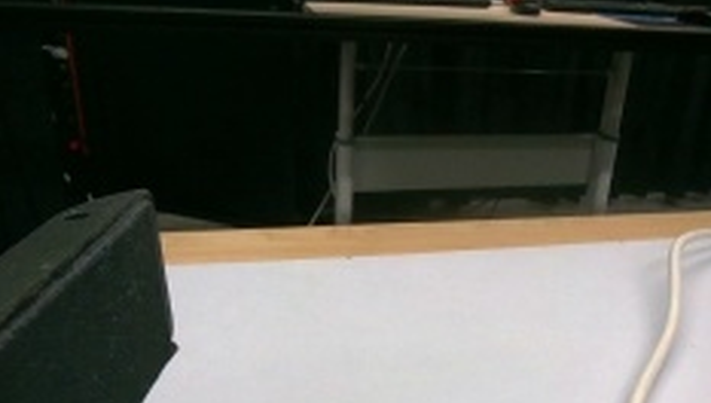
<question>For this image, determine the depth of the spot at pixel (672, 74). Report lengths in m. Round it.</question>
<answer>2.27 m</answer>
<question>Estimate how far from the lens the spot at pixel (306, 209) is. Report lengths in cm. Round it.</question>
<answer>222 cm</answer>
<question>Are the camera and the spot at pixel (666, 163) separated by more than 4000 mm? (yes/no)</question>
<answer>no</answer>
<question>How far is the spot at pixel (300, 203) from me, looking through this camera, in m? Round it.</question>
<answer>2.21 m</answer>
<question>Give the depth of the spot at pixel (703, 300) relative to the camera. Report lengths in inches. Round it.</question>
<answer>16 in</answer>
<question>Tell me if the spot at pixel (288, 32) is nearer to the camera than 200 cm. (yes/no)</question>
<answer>yes</answer>
